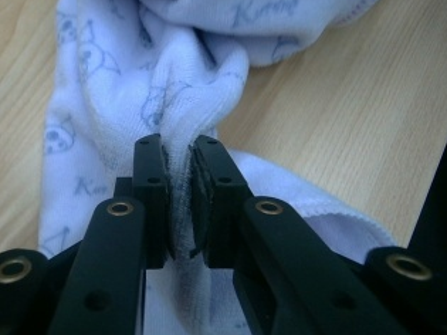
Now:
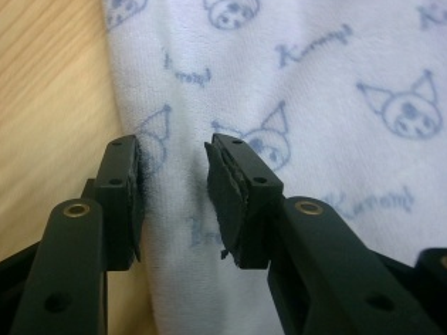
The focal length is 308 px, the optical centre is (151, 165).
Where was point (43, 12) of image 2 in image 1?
[37, 73]
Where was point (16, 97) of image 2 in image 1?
[21, 143]
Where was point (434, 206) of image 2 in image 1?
[353, 197]
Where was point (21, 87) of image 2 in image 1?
[25, 135]
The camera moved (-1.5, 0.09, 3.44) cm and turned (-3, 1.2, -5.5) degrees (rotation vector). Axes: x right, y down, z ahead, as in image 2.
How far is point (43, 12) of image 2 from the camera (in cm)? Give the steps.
Same point in image 1: (37, 73)
Lens distortion: small
Corrected for the turn = (37, 73) rotated by (3, -1.2, 5.5) degrees = (38, 43)
Disparity in y = 43 - 12 = 31 px
Pixels from centre = 43 - 165 = -122 px
Depth = (focal length * move down - pixels from centre * move ahead) / disparity = (308 * 0.09 - (-122) * 3.44) / 31 = (27.72 - (-419.68)) / 31 = 447.4 / 31 = 14.4 cm
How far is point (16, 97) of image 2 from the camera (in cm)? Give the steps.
Same point in image 1: (21, 143)
Lens distortion: small
Corrected for the turn = (21, 143) rotated by (3, -1.2, 5.5) degrees = (16, 114)
Disparity in y = 114 - 97 = 17 px
Pixels from centre = 114 - 165 = -51 px
Depth = (focal length * move down - pixels from centre * move ahead) / disparity = (308 * 0.09 - (-51) * 3.44) / 17 = (27.72 - (-175.44)) / 17 = 203.16 / 17 = 12.0 cm
